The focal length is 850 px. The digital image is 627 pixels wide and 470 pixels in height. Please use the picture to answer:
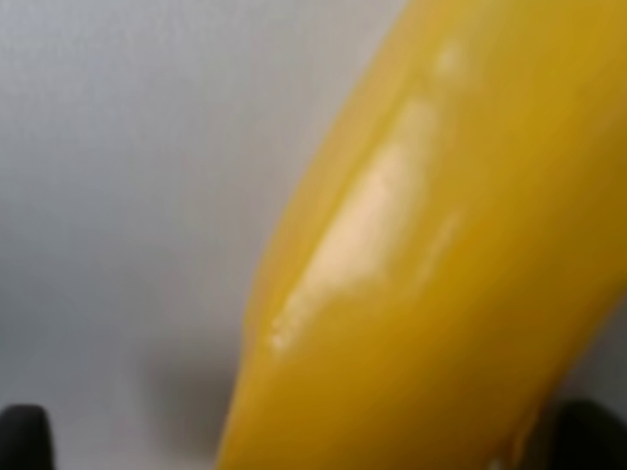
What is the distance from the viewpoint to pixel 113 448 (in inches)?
5.62

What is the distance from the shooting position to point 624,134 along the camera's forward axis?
3.17 inches

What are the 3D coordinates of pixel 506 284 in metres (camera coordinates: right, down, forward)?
(0.019, 0.005, 0.087)

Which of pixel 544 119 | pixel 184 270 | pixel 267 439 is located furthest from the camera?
pixel 184 270

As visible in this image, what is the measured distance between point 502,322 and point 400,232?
0.55 inches

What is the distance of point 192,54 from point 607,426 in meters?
0.071

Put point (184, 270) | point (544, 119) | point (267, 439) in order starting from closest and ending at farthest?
point (544, 119), point (267, 439), point (184, 270)

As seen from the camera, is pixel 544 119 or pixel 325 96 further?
pixel 325 96

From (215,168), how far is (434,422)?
0.046 m

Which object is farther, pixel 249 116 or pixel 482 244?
pixel 249 116

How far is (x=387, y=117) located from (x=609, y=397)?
59mm

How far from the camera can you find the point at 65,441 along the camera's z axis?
144 mm

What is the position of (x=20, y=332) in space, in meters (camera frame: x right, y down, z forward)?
(-0.047, 0.016, 0.135)

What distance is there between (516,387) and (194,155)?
0.174 ft

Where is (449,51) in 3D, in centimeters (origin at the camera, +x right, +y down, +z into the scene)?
(1.4, -1.9, 8.7)

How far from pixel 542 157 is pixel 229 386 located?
2.72 inches

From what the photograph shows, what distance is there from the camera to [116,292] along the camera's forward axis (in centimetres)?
12.9

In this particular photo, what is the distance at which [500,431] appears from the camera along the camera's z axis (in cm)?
9.7

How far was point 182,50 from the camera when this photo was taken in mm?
111

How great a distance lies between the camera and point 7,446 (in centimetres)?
10.1

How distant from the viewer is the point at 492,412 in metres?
0.095

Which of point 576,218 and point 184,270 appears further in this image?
point 184,270

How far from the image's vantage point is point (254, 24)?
0.356 ft
